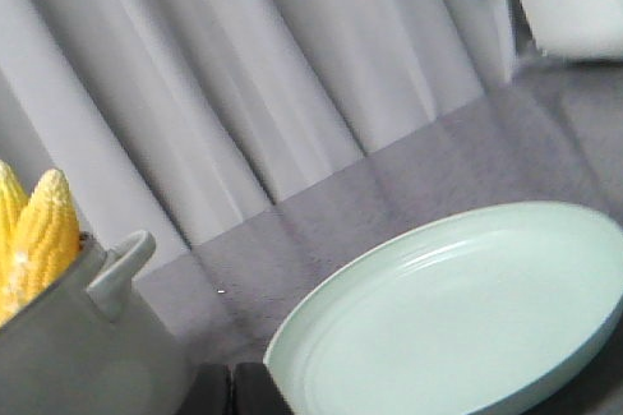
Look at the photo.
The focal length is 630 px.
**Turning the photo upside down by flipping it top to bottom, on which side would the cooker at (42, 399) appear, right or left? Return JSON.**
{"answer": "left"}

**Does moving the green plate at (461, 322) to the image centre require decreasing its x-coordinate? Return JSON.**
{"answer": "yes"}

